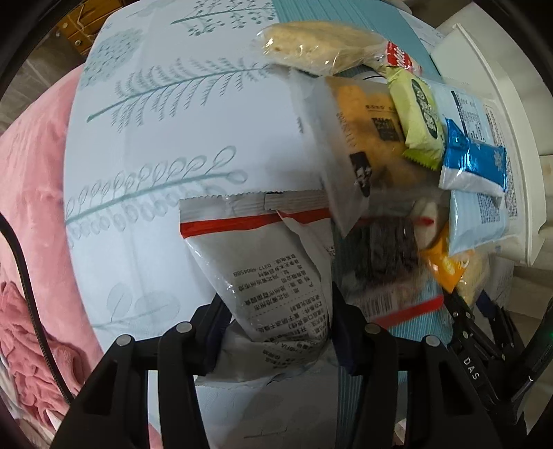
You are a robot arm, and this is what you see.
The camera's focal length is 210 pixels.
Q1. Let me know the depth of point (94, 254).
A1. 11.2 cm

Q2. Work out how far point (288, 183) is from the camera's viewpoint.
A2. 13.6 cm

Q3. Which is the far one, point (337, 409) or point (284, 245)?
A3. point (337, 409)

